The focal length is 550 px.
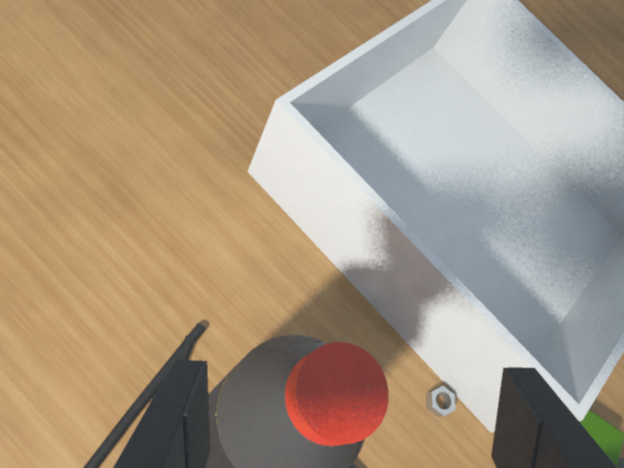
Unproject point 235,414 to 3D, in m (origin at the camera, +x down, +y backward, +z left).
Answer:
(0.065, -0.198, 0.027)

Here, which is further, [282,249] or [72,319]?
[282,249]

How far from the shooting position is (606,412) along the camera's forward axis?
390 mm

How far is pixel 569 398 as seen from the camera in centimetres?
28.9

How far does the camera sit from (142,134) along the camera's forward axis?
368 millimetres

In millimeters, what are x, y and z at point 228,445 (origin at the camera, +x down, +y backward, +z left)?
(77, -202, 30)

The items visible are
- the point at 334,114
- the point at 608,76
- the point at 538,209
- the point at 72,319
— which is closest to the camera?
the point at 72,319

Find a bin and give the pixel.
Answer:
(472, 189)

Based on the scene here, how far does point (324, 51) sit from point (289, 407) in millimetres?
339

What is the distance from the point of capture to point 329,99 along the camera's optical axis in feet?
1.203

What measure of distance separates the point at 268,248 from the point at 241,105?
0.111 meters

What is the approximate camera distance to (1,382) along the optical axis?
0.943 ft

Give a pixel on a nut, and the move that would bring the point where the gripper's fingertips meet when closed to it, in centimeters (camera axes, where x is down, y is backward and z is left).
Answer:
(447, 399), offset (6.7, -23.2, -7.7)

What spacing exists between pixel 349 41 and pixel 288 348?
0.326m

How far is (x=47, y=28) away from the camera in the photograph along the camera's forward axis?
0.378 metres

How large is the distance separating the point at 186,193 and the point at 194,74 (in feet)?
0.317

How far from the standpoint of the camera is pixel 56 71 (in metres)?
0.367

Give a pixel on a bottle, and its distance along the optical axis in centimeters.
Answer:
(309, 405), 16.3 centimeters

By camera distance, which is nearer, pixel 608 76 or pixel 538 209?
pixel 538 209

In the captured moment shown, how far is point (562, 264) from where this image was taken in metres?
0.427
